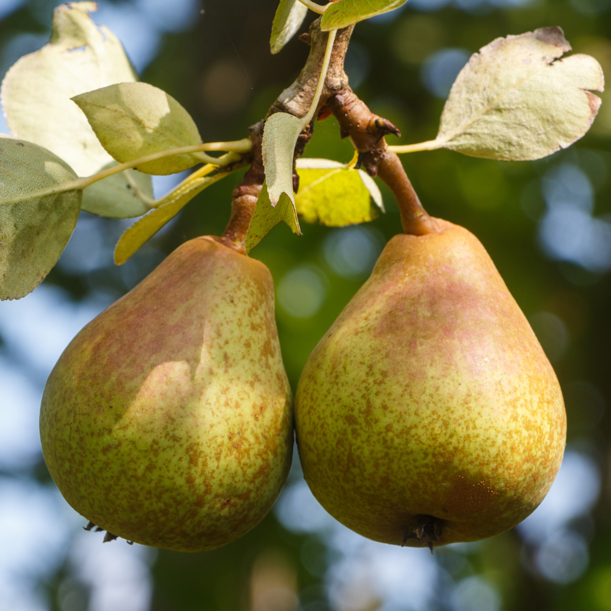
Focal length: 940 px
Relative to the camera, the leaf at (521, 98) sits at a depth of 260 millimeters.
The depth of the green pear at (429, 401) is 222 millimeters.
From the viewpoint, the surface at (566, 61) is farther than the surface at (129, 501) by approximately 37 millimeters.
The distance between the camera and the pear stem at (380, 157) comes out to 253 millimeters.
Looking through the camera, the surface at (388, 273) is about 259 millimeters away.
